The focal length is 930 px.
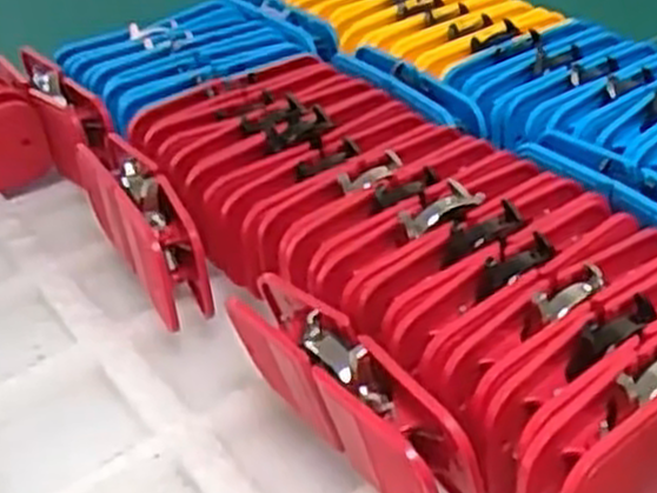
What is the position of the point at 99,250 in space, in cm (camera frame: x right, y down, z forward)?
(-10.4, 0.1, 45.3)

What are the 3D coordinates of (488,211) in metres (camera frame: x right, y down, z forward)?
(0.061, -0.013, 0.353)

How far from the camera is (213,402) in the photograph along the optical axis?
1.168 ft

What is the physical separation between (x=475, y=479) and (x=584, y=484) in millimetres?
45

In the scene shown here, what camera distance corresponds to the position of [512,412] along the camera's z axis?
280 millimetres

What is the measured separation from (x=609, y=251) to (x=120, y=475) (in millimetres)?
186

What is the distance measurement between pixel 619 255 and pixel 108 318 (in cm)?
21.5

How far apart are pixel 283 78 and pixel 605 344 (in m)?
0.243

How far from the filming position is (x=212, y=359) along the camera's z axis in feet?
1.265

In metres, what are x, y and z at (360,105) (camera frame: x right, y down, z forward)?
(0.016, -0.067, 0.443)

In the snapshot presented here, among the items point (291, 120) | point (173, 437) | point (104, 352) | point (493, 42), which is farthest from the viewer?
point (493, 42)

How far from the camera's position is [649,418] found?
0.841ft

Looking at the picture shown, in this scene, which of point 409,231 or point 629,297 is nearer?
point 629,297

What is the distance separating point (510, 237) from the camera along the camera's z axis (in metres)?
0.335

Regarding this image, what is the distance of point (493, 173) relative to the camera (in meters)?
0.372

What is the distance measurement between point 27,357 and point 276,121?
0.467ft

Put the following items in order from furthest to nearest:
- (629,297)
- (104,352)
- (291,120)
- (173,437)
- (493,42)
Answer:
(493,42), (291,120), (104,352), (173,437), (629,297)

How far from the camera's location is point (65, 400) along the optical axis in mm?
382

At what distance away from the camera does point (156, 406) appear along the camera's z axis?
35.7 cm

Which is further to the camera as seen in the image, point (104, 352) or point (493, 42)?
point (493, 42)

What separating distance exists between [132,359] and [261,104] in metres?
0.136

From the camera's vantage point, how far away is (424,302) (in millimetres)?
316

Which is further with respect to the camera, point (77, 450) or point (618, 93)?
point (618, 93)
